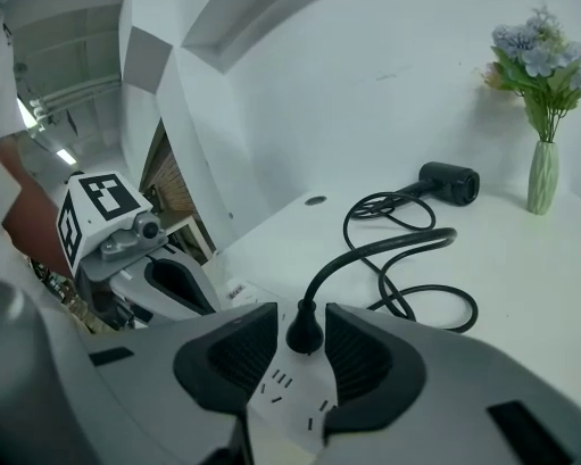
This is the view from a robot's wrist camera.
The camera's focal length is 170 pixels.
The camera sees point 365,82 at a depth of 12.5 inches.
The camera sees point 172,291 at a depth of 6.7 inches.
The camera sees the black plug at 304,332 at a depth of 4.6 inches.
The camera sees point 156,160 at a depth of 70.4 inches.
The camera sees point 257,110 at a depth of 22.4 inches.
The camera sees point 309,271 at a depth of 10.0 inches.
